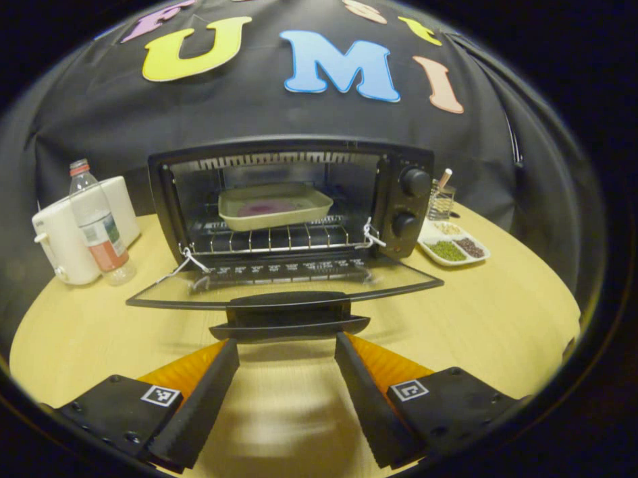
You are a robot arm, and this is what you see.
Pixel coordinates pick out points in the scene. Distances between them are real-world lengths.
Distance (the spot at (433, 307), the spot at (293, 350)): 19 cm
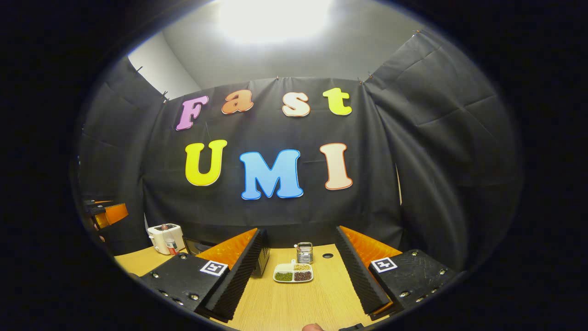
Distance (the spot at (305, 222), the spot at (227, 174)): 53 cm
